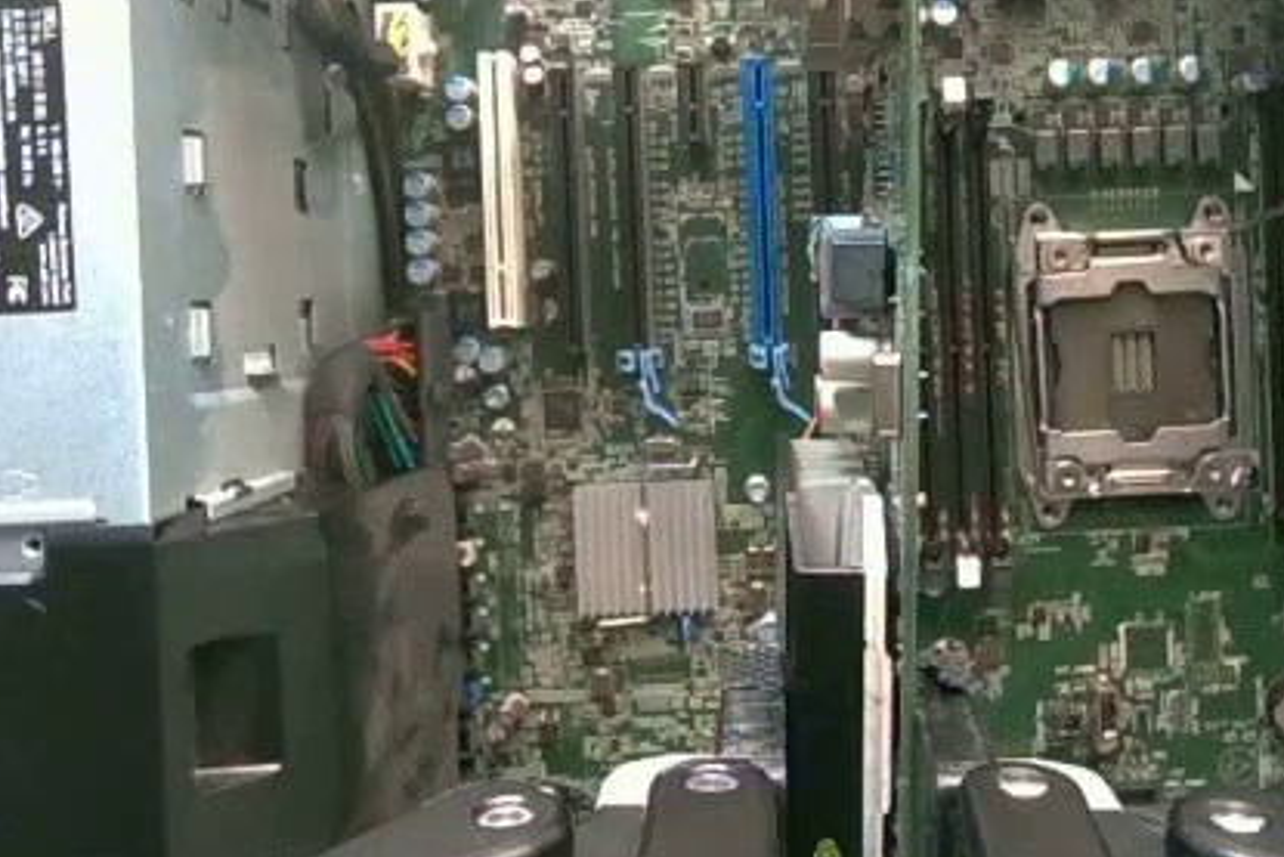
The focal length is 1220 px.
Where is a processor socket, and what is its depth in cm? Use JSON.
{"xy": [1137, 317], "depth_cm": 38.7}
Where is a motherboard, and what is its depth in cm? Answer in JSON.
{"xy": [1149, 106], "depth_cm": 38.9}
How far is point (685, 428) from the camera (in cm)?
39.0
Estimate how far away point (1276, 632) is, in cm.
39.0
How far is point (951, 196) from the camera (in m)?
0.387
